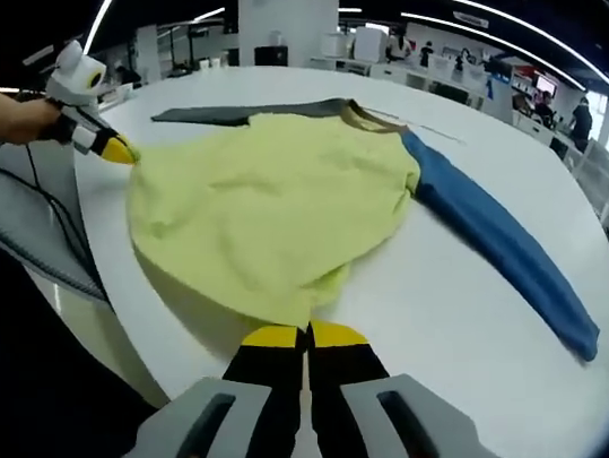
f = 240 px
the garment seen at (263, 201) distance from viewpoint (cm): 21.7
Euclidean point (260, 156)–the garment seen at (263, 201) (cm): 8.6
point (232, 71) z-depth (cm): 108.6
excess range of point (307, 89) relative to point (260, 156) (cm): 36.1
